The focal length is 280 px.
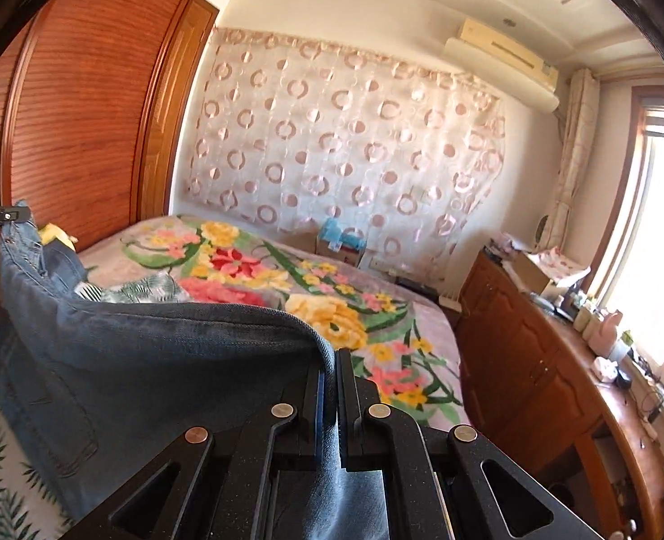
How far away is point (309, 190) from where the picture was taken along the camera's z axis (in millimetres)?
1827

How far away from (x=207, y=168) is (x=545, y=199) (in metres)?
2.441

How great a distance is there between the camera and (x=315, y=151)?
68.12 inches

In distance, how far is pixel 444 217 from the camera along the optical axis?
1729 mm

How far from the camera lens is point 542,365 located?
0.909m

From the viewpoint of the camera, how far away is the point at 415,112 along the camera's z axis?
155.1cm

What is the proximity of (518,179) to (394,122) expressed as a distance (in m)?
0.917

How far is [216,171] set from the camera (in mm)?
1843

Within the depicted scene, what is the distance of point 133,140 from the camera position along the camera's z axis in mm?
857

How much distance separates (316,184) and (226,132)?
766 mm

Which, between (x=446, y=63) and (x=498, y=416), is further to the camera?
(x=446, y=63)

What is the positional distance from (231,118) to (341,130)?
77.4 centimetres

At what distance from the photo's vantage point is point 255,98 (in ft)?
5.353

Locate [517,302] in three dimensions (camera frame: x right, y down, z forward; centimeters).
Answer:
(95.8, 15.6, 123.4)

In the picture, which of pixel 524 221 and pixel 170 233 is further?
pixel 524 221

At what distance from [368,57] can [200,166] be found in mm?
1404

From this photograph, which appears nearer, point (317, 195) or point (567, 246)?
point (567, 246)

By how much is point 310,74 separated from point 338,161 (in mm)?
650

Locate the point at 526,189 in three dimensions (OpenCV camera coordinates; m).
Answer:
(1.334, -0.573, 1.564)

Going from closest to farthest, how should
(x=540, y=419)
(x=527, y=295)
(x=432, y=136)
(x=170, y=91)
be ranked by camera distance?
(x=540, y=419)
(x=170, y=91)
(x=527, y=295)
(x=432, y=136)

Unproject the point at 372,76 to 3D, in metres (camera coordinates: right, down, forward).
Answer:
(0.262, -1.244, 1.501)

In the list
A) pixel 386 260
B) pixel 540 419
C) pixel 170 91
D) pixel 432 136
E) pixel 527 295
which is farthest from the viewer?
pixel 386 260

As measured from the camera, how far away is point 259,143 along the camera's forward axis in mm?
1742
